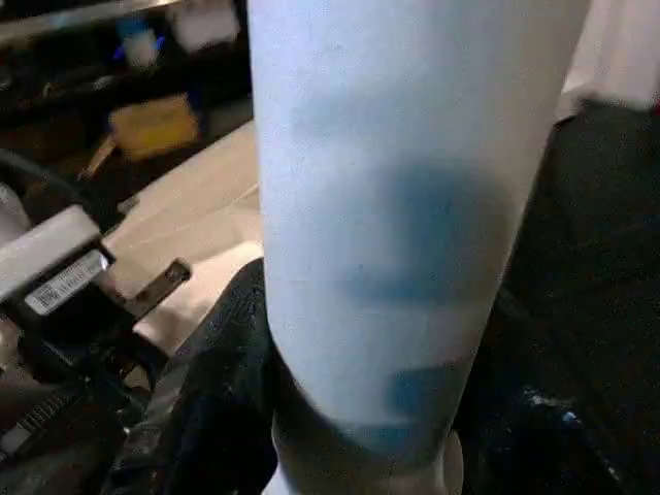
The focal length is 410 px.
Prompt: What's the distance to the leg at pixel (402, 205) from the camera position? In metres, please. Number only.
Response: 0.052

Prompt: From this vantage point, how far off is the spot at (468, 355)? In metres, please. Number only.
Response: 0.071

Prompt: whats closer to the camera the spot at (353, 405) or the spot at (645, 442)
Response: spot at (353, 405)

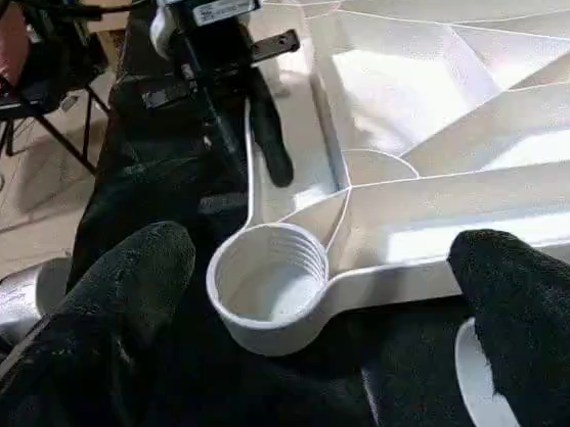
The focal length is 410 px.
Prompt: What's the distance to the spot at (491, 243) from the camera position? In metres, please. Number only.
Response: 0.084

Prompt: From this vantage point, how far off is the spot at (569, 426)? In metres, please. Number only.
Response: 0.060

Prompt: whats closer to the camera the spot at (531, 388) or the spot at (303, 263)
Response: spot at (531, 388)

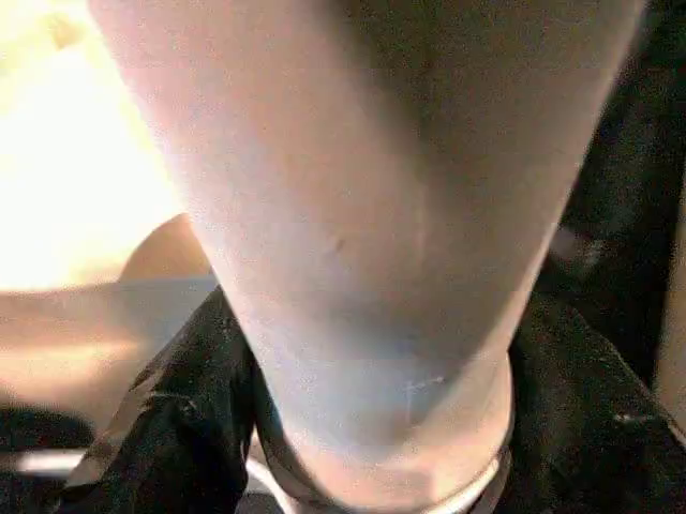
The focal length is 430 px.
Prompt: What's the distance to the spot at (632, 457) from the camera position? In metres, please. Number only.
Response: 0.057

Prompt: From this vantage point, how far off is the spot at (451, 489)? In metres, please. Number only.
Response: 0.081

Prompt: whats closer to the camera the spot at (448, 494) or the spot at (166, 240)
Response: spot at (448, 494)

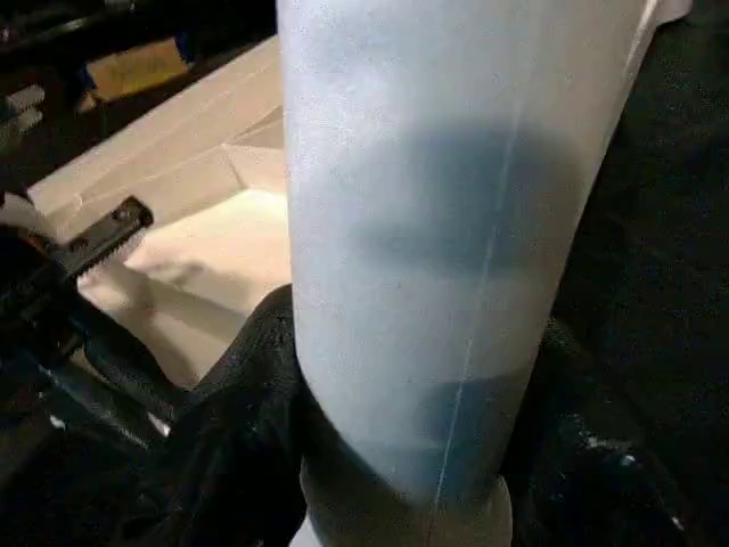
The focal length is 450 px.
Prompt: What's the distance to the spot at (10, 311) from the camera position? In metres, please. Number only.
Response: 0.178

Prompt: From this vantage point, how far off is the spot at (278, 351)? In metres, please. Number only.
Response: 0.072

